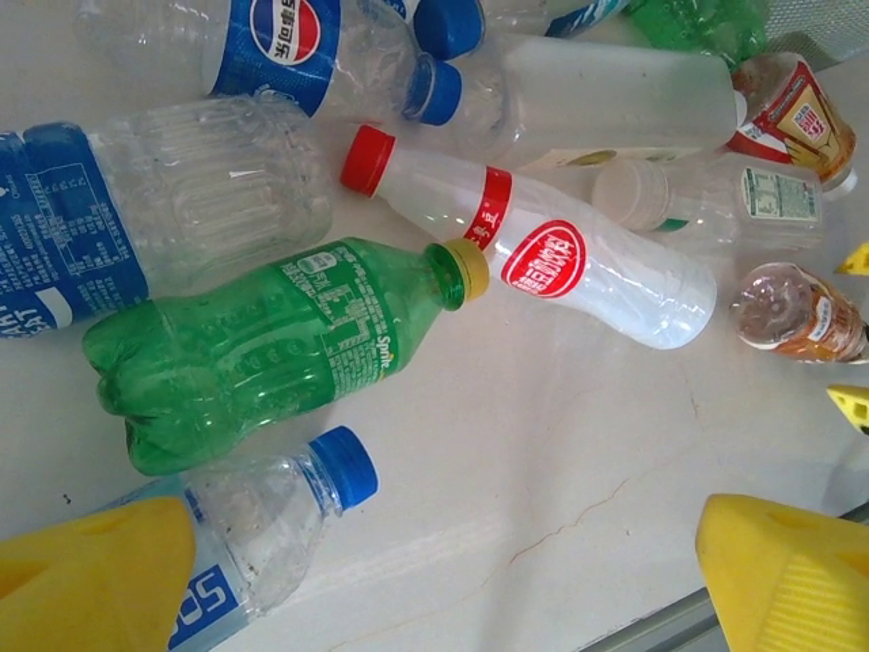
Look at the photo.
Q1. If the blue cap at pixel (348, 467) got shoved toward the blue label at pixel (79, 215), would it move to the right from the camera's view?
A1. No

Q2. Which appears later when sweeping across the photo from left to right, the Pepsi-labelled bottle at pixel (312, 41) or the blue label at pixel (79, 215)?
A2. The Pepsi-labelled bottle

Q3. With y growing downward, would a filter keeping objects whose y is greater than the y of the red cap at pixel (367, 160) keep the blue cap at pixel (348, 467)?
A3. Yes

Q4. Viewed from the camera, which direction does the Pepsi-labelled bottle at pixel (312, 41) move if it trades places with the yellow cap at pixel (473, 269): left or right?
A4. Right

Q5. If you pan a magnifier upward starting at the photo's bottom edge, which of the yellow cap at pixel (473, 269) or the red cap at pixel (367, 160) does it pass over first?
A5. The yellow cap

